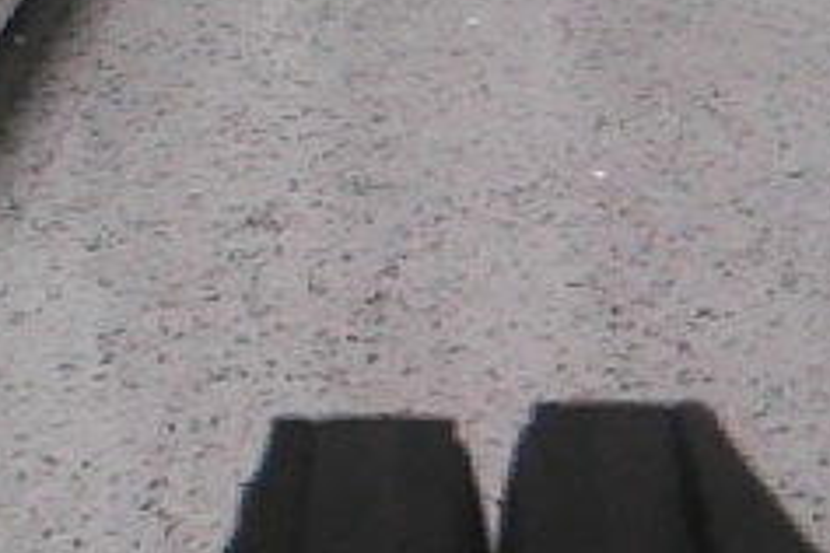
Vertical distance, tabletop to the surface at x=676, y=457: 0.10 m.
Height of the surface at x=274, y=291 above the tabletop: 0.00 m.
